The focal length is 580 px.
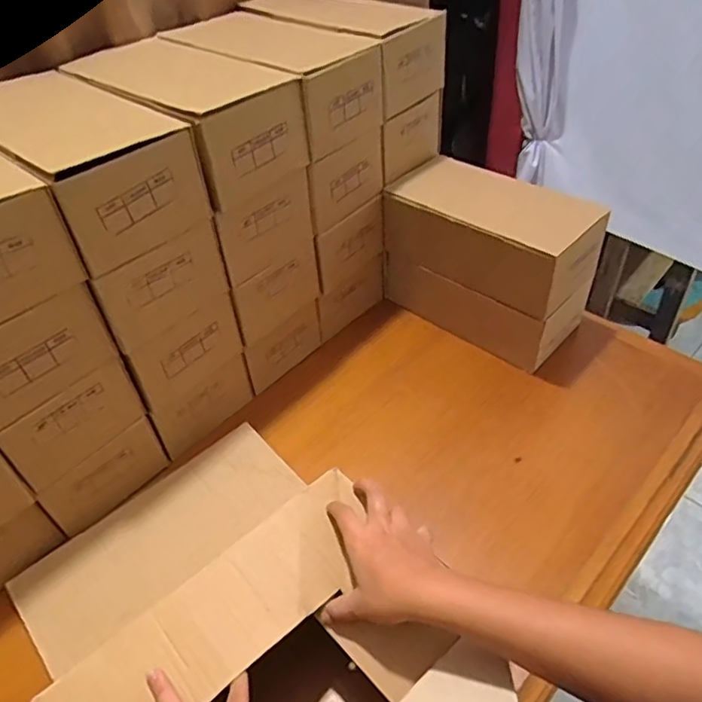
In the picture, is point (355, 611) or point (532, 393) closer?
point (355, 611)

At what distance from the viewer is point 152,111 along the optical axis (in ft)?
1.793

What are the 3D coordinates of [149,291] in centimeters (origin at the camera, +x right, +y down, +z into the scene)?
(-20.4, -6.1, 58.8)

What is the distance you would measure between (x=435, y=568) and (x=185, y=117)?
0.452 metres

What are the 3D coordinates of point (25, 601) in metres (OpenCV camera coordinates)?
(-0.343, 0.264, 0.612)

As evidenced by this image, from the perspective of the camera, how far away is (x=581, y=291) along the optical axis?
0.807 meters

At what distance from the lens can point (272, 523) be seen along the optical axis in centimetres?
55.3

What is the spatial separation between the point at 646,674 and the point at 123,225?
53.2 centimetres

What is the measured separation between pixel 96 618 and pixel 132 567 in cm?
6.0

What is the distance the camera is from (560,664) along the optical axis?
0.388 meters

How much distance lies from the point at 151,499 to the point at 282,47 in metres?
0.556

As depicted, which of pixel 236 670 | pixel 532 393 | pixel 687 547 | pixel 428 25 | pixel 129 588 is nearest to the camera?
pixel 236 670

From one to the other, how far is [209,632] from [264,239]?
16.31 inches

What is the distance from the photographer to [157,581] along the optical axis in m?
0.641

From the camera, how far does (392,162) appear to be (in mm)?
791

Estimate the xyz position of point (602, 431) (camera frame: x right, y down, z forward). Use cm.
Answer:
(31.8, 10.3, 73.5)

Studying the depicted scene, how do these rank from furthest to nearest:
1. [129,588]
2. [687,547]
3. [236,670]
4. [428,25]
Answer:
[687,547] > [428,25] > [129,588] > [236,670]

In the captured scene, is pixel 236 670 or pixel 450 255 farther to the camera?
pixel 450 255

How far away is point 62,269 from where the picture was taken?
20.15 inches

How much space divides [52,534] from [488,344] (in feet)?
1.980

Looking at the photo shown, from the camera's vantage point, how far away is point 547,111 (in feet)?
3.515

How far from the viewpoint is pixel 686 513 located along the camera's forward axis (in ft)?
4.713
